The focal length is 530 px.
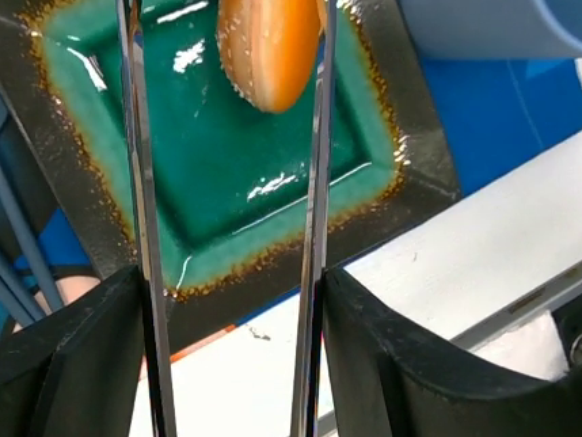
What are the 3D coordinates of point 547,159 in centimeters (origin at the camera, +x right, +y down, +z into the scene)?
(17.3, -4.0, 36.9)

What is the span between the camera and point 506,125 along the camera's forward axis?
1.149 feet

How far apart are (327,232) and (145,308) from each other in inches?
6.82

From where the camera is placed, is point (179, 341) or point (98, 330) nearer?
point (98, 330)

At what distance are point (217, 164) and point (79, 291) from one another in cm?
10.1

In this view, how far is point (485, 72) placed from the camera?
0.340 meters

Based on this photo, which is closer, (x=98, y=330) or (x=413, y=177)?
(x=98, y=330)

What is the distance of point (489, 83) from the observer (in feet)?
1.123

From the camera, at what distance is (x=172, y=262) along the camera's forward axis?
0.283m

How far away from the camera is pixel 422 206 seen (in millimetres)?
315

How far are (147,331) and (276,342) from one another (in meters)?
0.193

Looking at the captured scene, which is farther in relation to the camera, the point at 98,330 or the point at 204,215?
the point at 204,215

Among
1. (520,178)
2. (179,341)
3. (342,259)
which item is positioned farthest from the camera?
(520,178)

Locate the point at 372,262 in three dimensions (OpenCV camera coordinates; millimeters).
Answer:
(51, 28, 338)

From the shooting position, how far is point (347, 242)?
0.997 ft

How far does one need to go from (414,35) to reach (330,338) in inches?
8.35

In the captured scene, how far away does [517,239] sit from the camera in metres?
0.372

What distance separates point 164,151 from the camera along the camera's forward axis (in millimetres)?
276

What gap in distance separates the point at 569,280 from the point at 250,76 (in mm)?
286

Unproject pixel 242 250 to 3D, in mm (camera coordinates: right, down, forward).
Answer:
(-27, 18, 293)

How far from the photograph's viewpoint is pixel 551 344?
1.297 ft

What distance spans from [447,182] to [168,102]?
165mm

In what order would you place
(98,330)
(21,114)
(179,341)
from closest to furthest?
(98,330) < (21,114) < (179,341)
